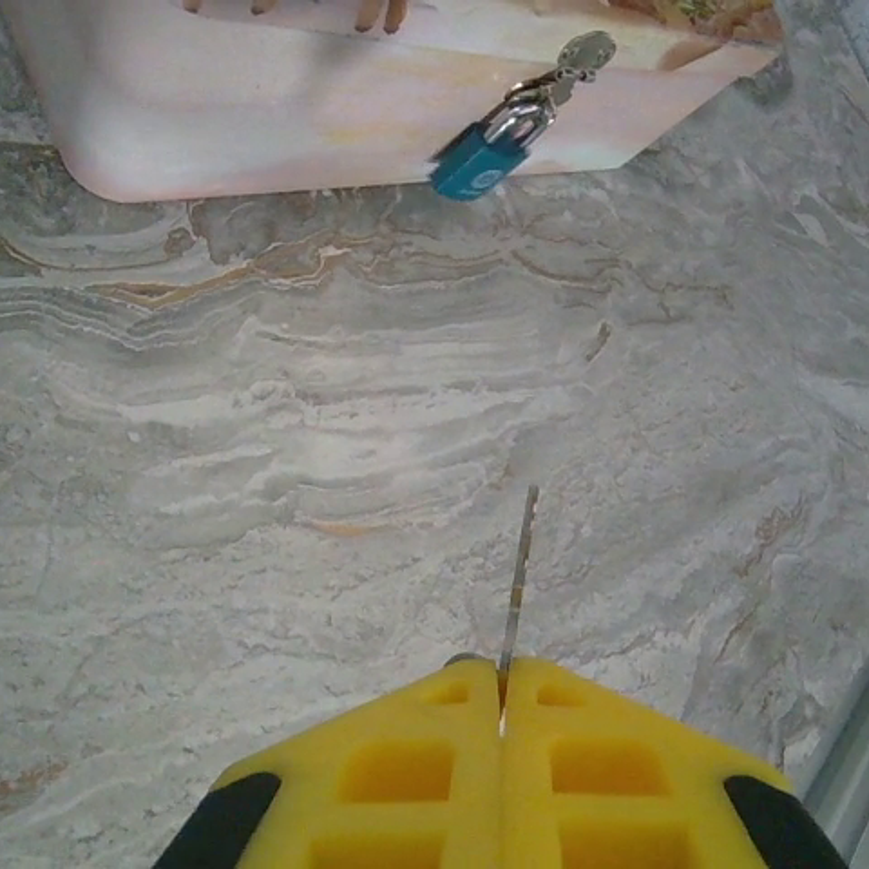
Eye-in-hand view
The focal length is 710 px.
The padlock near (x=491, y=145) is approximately 2 centimeters in width.
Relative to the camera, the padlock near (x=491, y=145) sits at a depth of 22 centimeters.
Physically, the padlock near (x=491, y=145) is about 5 centimeters in length.
